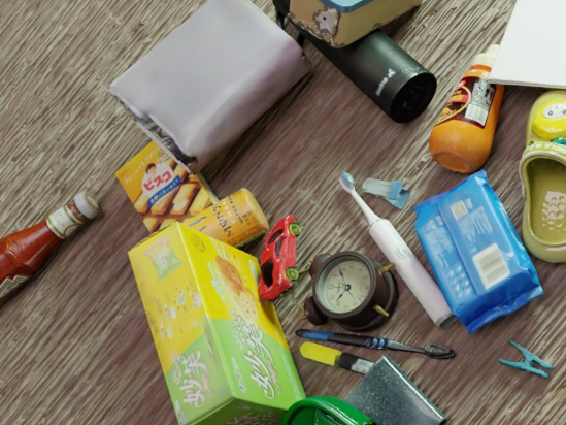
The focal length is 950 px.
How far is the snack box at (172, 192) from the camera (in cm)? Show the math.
Endpoints: (146, 144), (196, 215)
Physical size: about 10.6 cm
Apparent size = sqrt((196 - 146)^2 + (215 - 144)^2) = 87 px
Distance = focal length * physical size / apparent size = 950 * 10.6 / 87 = 115.7 cm
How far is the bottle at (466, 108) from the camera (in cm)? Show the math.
Endpoints: (499, 45), (446, 169)
Physical size: about 14.7 cm
Apparent size = sqrt((499 - 446)^2 + (169 - 45)^2) = 135 px
Distance = focal length * physical size / apparent size = 950 * 14.7 / 135 = 103.4 cm
